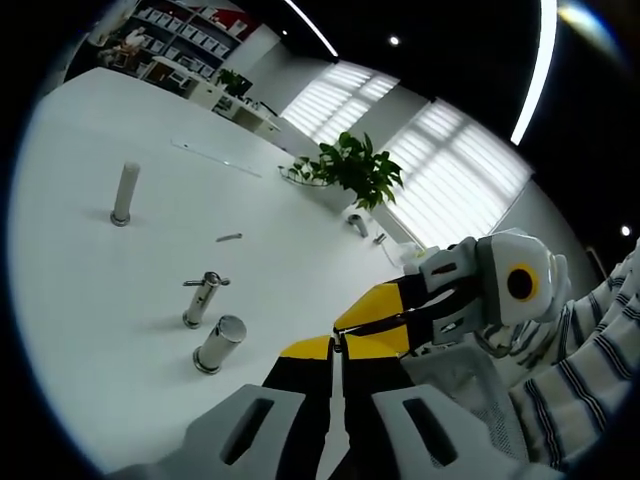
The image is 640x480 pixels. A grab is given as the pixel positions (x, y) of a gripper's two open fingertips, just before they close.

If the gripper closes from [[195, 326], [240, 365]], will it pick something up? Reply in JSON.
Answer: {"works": true}

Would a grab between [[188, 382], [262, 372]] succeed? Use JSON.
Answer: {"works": false, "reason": "slips"}

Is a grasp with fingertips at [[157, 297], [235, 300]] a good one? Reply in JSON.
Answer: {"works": true}

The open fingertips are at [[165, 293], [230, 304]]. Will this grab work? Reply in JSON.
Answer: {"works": true}

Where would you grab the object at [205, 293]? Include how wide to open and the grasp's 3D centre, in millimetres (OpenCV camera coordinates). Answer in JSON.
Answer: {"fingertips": [[163, 294], [232, 304]], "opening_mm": 63, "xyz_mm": [-105, 44, 138]}

